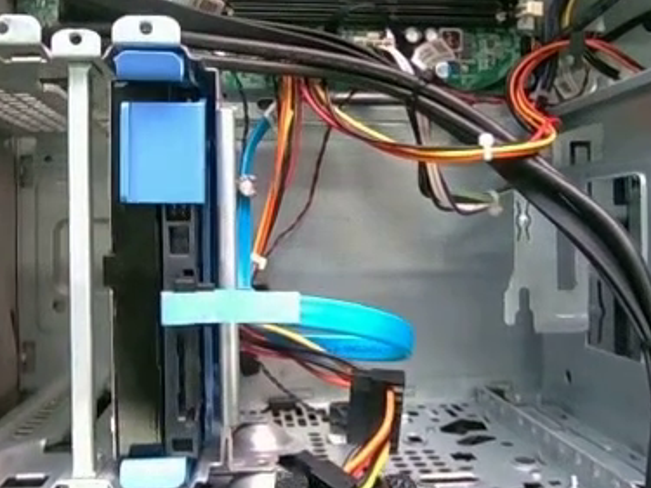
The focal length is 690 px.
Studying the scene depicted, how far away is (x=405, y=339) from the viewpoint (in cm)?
18.8

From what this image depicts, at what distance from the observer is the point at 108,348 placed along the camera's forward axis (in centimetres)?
18.1

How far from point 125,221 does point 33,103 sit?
88 millimetres

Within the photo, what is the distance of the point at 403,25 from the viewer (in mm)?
317

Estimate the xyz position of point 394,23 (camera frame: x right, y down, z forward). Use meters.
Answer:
(0.032, -0.102, 0.317)

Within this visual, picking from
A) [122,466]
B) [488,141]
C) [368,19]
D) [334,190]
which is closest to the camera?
[122,466]

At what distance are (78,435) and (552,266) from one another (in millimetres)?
200

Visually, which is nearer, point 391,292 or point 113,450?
point 113,450

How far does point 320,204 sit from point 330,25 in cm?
8.5

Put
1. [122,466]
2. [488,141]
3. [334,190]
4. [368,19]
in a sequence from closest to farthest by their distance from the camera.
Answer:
[122,466] < [488,141] < [368,19] < [334,190]

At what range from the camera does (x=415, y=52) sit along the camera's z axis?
1.023ft

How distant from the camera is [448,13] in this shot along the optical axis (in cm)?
32.1

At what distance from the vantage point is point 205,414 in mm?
189

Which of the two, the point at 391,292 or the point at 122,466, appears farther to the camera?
the point at 391,292

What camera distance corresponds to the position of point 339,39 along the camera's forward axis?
26.6 centimetres

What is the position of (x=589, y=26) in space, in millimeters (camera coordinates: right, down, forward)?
(128, -105, 333)

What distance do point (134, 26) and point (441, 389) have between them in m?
0.24

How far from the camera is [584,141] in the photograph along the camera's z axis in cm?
29.6

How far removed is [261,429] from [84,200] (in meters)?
0.13

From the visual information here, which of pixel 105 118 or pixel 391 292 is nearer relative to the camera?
pixel 105 118

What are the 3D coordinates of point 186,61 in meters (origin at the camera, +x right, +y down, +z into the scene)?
(-0.036, -0.048, 0.178)

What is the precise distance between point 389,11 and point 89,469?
0.24m

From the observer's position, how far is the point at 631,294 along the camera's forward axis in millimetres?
222
